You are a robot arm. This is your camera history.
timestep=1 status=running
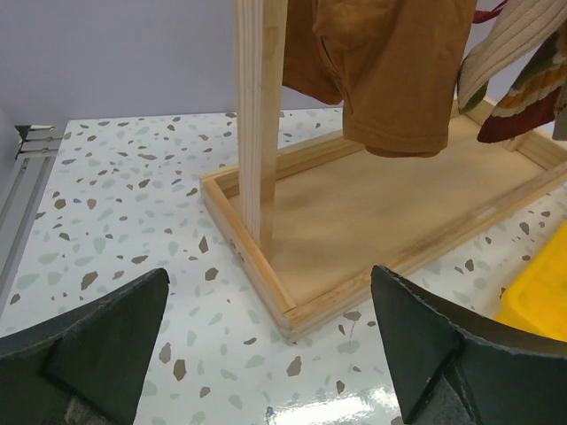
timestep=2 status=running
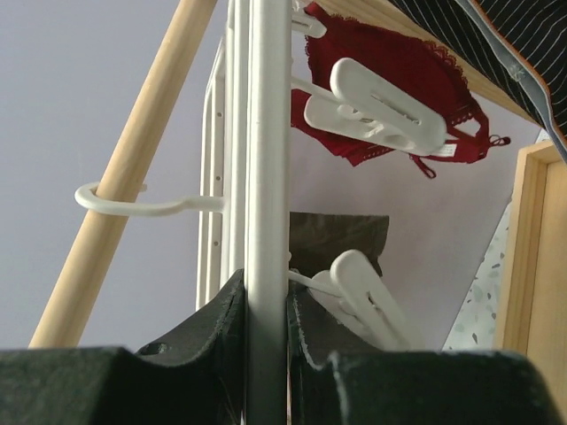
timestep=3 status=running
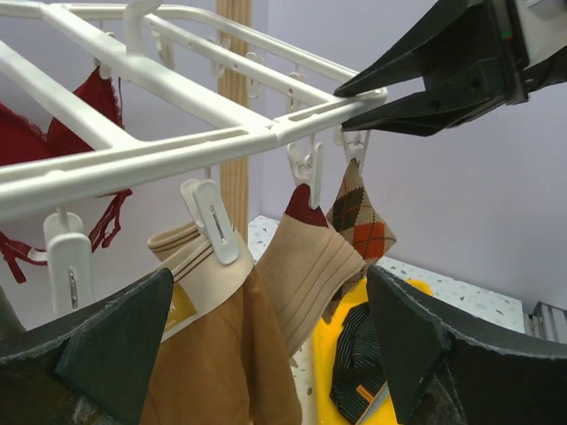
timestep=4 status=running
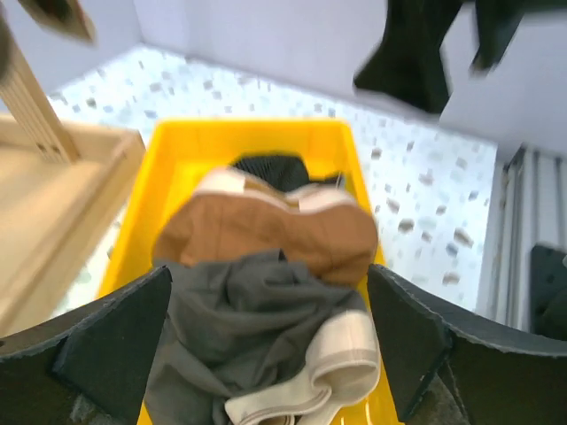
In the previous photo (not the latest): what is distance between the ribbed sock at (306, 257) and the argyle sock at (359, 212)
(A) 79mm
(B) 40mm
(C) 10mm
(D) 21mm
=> A
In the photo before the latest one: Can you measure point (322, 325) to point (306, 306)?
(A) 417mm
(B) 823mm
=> A
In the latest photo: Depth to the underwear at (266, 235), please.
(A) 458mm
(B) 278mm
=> B
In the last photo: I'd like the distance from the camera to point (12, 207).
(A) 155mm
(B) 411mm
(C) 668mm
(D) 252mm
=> B
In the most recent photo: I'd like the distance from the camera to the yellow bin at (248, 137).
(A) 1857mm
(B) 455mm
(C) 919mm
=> B
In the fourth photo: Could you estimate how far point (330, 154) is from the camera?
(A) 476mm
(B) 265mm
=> A
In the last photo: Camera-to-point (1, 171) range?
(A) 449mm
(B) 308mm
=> A
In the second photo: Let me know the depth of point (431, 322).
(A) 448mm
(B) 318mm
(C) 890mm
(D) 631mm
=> D
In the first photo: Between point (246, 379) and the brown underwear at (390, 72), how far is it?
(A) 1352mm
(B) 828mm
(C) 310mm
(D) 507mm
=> C
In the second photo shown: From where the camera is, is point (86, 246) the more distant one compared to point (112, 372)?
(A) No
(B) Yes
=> B
